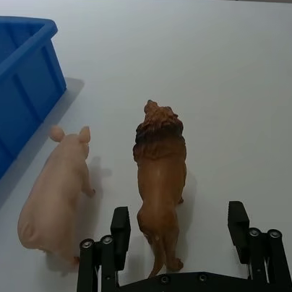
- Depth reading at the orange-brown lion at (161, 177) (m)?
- Roughly 0.160 m.
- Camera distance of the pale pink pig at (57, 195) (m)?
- Roughly 0.167 m.
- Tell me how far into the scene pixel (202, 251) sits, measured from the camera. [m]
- Roughly 0.181 m.
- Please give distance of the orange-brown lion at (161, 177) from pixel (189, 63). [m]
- Roughly 0.211 m.
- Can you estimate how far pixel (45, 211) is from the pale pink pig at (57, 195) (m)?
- Roughly 0.011 m.
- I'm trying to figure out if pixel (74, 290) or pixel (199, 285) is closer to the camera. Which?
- Pixel (199, 285).
